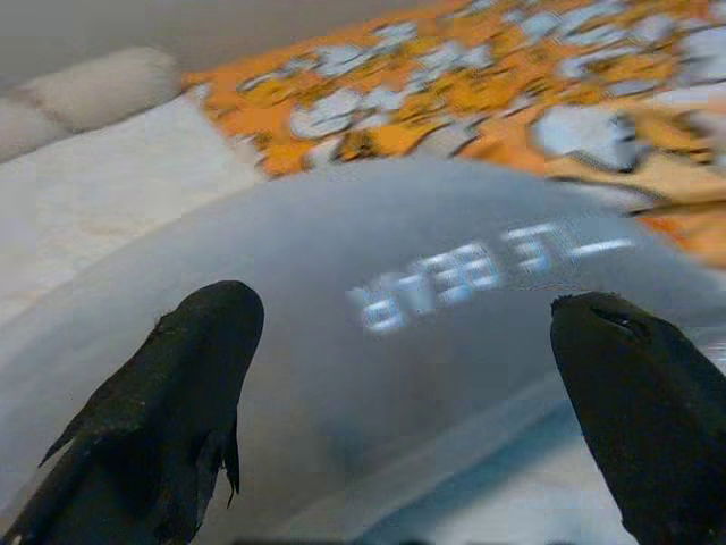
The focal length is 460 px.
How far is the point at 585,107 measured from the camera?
0.447 meters

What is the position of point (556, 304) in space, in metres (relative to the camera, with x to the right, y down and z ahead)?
(0.042, 0.006, 0.102)

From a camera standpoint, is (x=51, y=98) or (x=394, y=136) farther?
(x=51, y=98)

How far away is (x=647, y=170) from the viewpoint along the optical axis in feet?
1.226

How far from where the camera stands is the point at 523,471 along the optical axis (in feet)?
0.858

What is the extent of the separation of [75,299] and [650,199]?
393 mm

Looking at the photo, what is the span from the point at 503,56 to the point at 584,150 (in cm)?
45.2

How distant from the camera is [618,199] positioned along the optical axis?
0.369 meters

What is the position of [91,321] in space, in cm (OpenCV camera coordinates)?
(-10.5, 1.8, 17.6)

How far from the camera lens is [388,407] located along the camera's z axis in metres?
0.169

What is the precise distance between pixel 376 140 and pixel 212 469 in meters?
0.461

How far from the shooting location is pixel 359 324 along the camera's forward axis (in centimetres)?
17.3

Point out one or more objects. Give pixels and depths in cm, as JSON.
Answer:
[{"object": "pillow", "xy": [431, 375], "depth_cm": 17.5}]

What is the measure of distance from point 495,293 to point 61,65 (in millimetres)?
1121

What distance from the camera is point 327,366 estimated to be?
0.165m

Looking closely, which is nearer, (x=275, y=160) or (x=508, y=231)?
(x=508, y=231)

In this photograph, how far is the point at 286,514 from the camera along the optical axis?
0.526ft

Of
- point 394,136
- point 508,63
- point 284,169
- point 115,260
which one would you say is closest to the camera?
point 115,260
